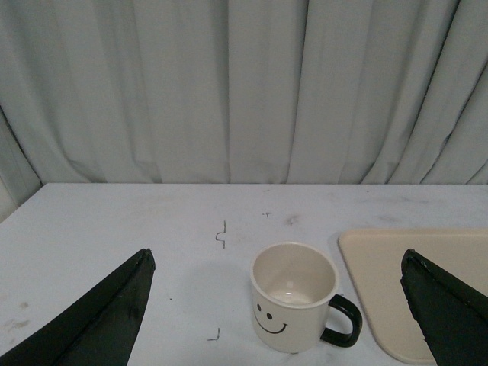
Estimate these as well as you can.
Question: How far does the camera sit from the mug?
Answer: 288 millimetres

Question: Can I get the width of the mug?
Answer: 90 millimetres

